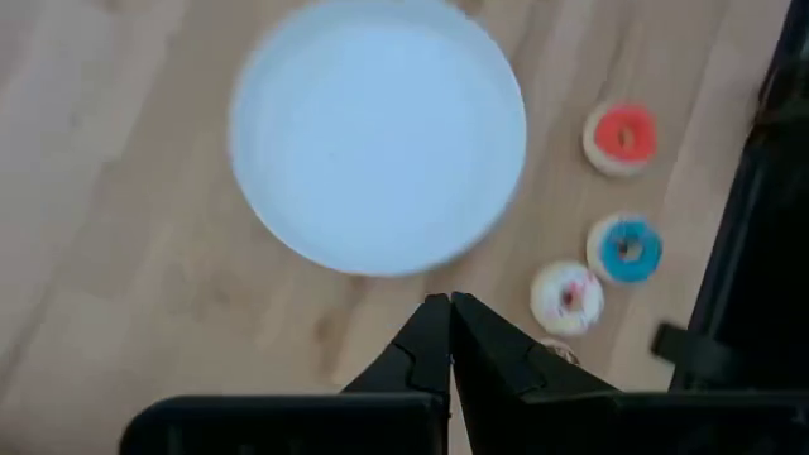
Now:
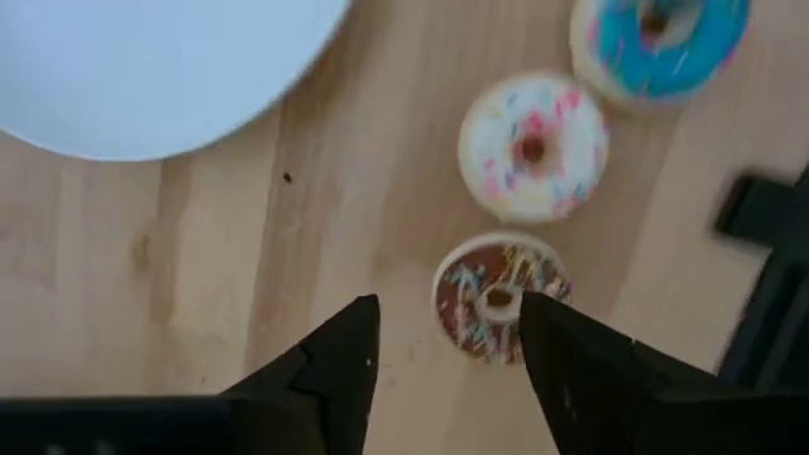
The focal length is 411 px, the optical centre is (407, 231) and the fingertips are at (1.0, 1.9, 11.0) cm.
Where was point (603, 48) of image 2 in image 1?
[602, 257]
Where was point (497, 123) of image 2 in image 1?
[554, 284]
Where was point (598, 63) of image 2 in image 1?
[600, 263]
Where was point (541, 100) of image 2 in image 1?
[577, 276]
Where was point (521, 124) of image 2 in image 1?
[566, 286]
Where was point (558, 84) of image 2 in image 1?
[583, 269]
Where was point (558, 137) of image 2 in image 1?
[582, 294]
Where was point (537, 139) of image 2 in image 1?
[572, 294]
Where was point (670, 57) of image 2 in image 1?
[631, 264]
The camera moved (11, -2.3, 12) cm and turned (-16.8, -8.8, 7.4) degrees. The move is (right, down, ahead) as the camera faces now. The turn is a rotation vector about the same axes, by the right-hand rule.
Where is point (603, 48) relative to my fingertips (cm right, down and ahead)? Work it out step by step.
Same point in image 1: (602, 257)
Lens distortion: small
Corrected for the turn = (602, 257) rotated by (16.8, 8.8, -7.4) degrees = (689, 98)
Disparity in x = 689 - 603 = 86 px
Pixels from centre = 689 - 407 = 282 px
Depth = (focal length * move right - pixels from centre * move ahead) / disparity = (411 * 11 - 282 * 12) / 86 = (4521 - 3384) / 86 = 1137 / 86 = 13.2 cm
Right of the camera = (x - centre x) * depth / focal length = (603 - 407) * 13.2 / 411 = 6.3 cm
Down from the camera = (y - centre y) * depth / focal length = (48 - 231) * 13.2 / 411 = -5.9 cm
From the fingertips = (right, down, depth) - fingertips = (6.3, -5.9, 13.2) - (1.0, 1.9, 11.0) = (5.3, -7.8, 2.2) cm
If I closed now, would that point be between the fingertips? no
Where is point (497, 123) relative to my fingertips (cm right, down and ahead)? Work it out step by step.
Same point in image 1: (554, 284)
Lens distortion: small
Corrected for the turn = (554, 284) rotated by (16.8, 8.8, -7.4) degrees = (631, 137)
Disparity in x = 631 - 497 = 134 px
Pixels from centre = 631 - 407 = 224 px
Depth = (focal length * move right - pixels from centre * move ahead) / disparity = (411 * 11 - 224 * 12) / 134 = (4521 - 2688) / 134 = 1833 / 134 = 13.7 cm
Right of the camera = (x - centre x) * depth / focal length = (497 - 407) * 13.7 / 411 = 3.0 cm
Down from the camera = (y - centre y) * depth / focal length = (123 - 231) * 13.7 / 411 = -3.6 cm
From the fingertips = (right, down, depth) - fingertips = (3.0, -3.6, 13.7) - (1.0, 1.9, 11.0) = (2.0, -5.5, 2.7) cm
If I closed now, would that point be between the fingertips? no
